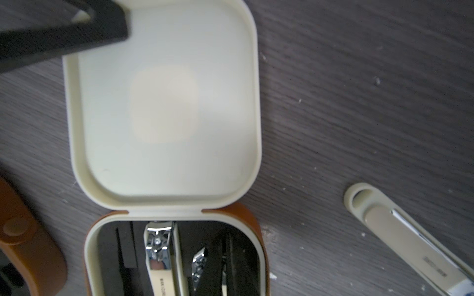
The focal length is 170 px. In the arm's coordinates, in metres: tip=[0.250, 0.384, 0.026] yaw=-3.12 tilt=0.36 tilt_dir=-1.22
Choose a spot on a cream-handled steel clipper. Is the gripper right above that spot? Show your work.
Cream-handled steel clipper: at (410, 243)
Where the gripper would land: (234, 230)
Error right in the picture: about 0.096 m
Error up in the picture: about 0.005 m (measured parallel to the ground, though from here the point appears below the landing spot)
Picture right, in the arm's axes = (cos(yaw), sin(yaw)) = (cos(-3.12), sin(-3.12)) = (-1.000, -0.022)
Picture up, in the arm's axes = (-sin(yaw), cos(yaw)) = (0.022, -1.000)
Move = error right * picture right + error up * picture up = 0.096 * (-1.000, -0.022) + 0.005 * (0.022, -1.000) = (-0.096, -0.007) m
New position = tip + move = (0.250, 0.384) + (-0.096, -0.007) = (0.154, 0.377) m
Distance to move = sqrt((-0.096)^2 + (-0.007)^2) = 0.096 m
Lined up (within 0.02 m)? 0.096 >= 0.02, so no
